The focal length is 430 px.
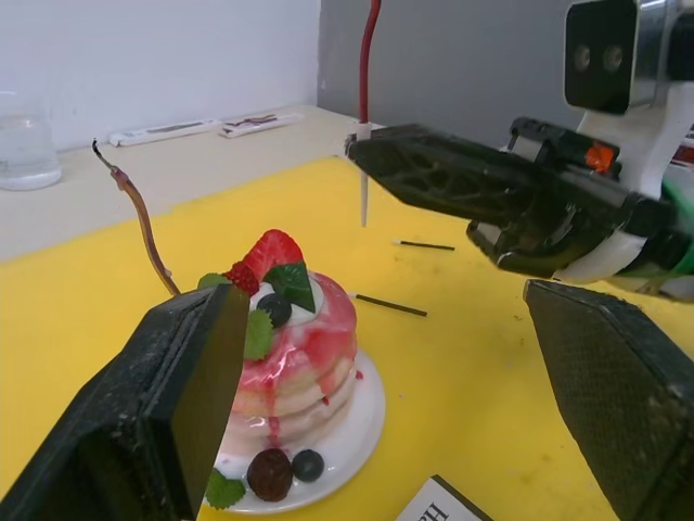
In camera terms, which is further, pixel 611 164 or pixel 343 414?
pixel 343 414

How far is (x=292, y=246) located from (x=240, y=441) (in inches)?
3.61

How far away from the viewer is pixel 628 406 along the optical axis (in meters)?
0.065

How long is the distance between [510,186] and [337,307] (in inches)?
3.70

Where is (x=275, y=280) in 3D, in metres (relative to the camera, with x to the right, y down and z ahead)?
(-0.032, 0.010, 0.191)

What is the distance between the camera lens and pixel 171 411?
0.185 ft

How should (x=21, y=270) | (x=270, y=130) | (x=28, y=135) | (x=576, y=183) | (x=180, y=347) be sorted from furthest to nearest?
1. (x=270, y=130)
2. (x=28, y=135)
3. (x=21, y=270)
4. (x=576, y=183)
5. (x=180, y=347)

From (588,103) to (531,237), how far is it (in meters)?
0.055

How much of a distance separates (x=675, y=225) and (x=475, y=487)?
144mm

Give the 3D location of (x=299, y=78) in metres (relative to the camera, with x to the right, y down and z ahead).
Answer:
(-0.105, -0.395, 0.939)

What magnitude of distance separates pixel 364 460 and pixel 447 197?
0.429 ft

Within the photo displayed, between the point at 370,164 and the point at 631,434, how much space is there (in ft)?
0.370

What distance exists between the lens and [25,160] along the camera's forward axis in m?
0.496

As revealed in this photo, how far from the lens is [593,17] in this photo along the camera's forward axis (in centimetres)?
15.1

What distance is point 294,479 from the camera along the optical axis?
187 mm

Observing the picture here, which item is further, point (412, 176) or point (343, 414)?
point (343, 414)

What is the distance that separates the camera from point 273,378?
0.172 m

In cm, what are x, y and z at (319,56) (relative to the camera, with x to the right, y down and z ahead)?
(-6.2, -44.6, 94.3)

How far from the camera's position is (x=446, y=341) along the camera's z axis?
28.8 cm

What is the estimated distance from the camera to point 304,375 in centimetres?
18.0

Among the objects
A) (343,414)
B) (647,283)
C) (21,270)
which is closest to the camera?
(647,283)

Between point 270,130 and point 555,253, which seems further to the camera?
point 270,130

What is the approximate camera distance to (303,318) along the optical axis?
186mm
